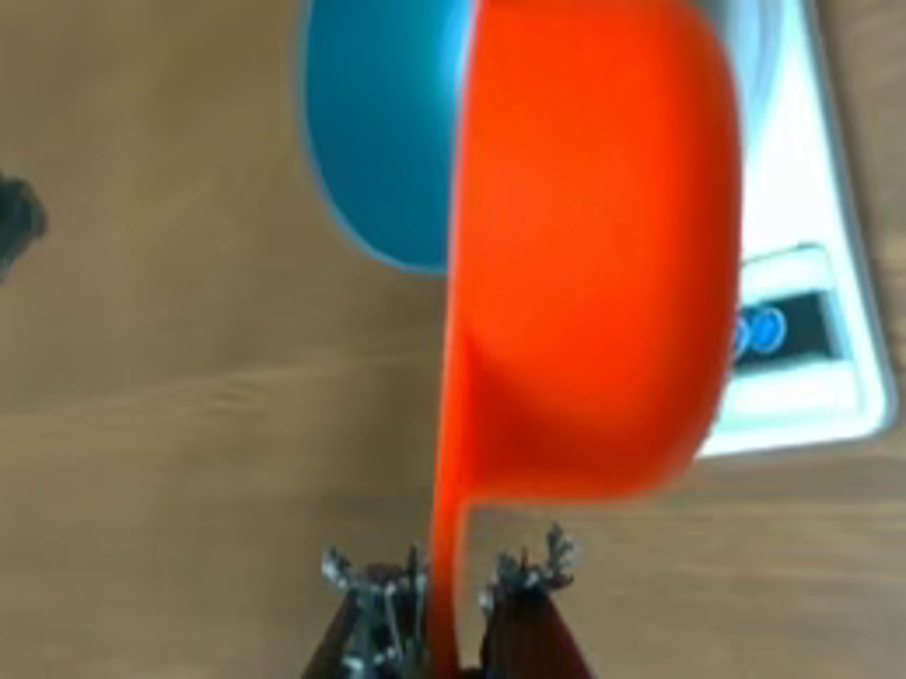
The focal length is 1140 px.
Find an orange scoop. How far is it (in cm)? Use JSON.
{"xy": [596, 204], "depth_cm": 9.0}
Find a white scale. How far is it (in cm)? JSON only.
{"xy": [813, 372], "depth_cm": 36.4}
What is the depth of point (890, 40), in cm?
37.3
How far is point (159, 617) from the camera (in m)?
0.668
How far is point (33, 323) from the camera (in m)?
0.836
